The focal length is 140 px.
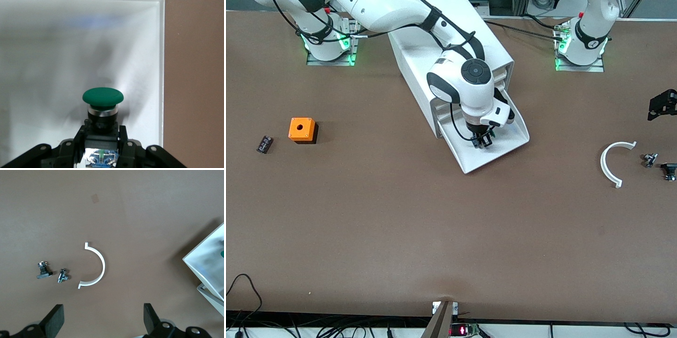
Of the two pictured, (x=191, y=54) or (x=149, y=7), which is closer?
(x=149, y=7)

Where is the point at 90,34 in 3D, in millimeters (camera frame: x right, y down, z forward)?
(-32, -71, 191)

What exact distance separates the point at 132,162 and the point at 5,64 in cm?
20.3

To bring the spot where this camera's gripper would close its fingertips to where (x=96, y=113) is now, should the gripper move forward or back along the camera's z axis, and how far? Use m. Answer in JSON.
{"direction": "back", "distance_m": 0.040}

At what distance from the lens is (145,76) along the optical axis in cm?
20.4

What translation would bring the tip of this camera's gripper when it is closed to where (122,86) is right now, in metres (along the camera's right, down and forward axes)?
(0.025, -0.057, 0.038)

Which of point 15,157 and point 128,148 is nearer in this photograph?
point 128,148

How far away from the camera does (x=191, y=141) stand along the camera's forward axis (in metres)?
0.231

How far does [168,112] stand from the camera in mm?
222

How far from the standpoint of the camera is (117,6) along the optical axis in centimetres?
19.1

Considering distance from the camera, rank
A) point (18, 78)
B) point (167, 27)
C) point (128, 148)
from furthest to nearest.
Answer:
point (167, 27) > point (18, 78) > point (128, 148)

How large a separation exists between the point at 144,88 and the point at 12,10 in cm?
21.3

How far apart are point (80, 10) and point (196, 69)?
20.2cm

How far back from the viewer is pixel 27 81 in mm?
189

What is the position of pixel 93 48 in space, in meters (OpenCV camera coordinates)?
(-0.027, -0.051, 0.193)

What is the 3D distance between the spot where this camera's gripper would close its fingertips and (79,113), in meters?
0.054

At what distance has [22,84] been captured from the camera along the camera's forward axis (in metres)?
0.189

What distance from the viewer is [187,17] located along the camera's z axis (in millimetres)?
212

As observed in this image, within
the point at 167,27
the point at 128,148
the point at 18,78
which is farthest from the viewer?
the point at 167,27

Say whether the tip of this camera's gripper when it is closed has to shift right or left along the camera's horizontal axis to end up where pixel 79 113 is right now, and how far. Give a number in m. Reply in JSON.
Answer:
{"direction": "left", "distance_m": 0.039}

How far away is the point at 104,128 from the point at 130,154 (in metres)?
0.034

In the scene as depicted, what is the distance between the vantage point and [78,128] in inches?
7.84

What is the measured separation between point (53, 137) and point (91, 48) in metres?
0.142

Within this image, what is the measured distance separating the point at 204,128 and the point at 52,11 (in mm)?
304

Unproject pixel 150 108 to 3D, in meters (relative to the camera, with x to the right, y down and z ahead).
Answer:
(0.058, 0.037, 0.210)

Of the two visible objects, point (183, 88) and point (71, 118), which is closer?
point (71, 118)

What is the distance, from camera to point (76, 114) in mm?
199
